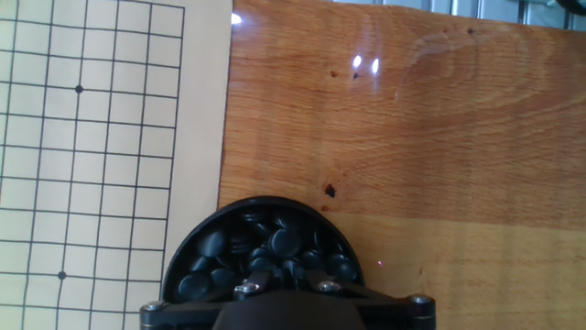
Input: If I'm looking through this camera, how far away is the spot at pixel x=215, y=122?
A. 464 millimetres B. 314 millimetres
Output: B. 314 millimetres
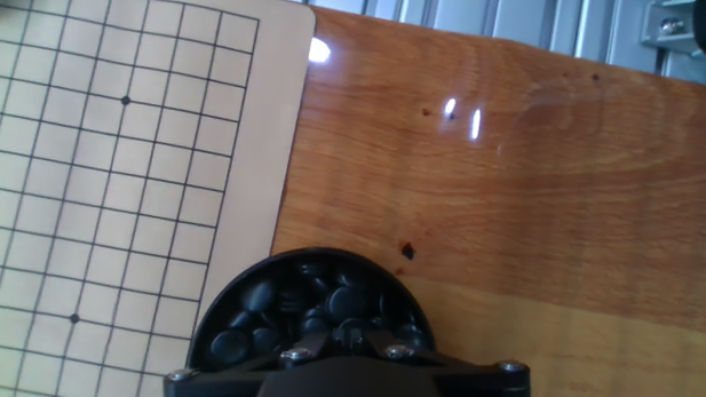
Input: If I'm looking through this camera, how far away is the spot at pixel x=338, y=293?
A. 576 millimetres B. 135 millimetres C. 279 millimetres
Output: C. 279 millimetres
